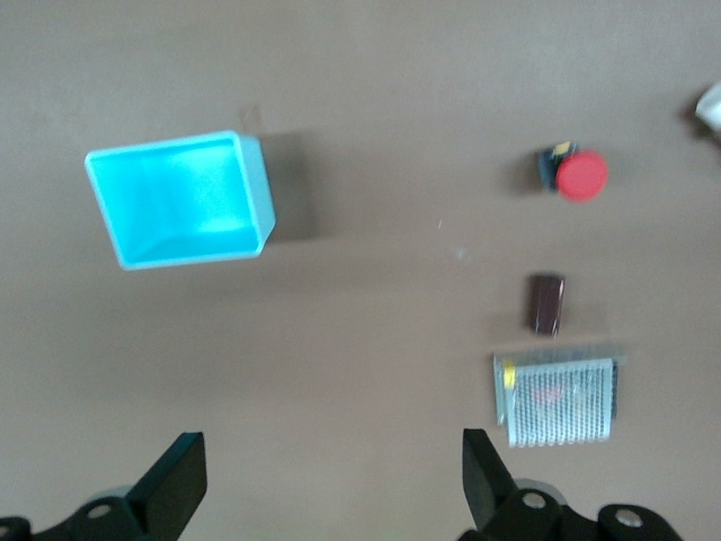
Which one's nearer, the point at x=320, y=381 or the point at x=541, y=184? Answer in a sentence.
The point at x=541, y=184 is in front.
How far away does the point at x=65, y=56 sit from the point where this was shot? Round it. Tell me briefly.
Approximately 17 inches.
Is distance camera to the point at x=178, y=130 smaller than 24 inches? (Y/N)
Y
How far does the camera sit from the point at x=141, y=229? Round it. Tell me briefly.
Around 17 inches.
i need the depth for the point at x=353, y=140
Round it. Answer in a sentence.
It's 17 inches away.
